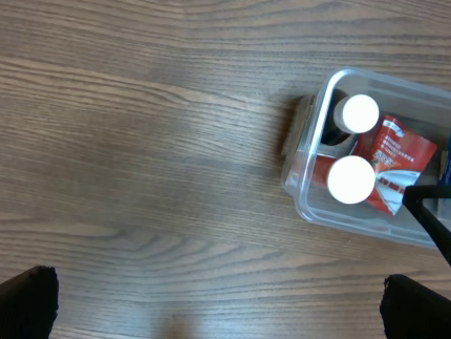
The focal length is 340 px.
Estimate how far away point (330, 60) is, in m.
0.374
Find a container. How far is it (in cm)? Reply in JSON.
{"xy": [428, 107], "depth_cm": 32.9}
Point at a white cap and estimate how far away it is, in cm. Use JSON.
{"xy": [350, 176], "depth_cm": 24.2}
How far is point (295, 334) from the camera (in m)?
0.400
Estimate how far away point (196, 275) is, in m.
0.382
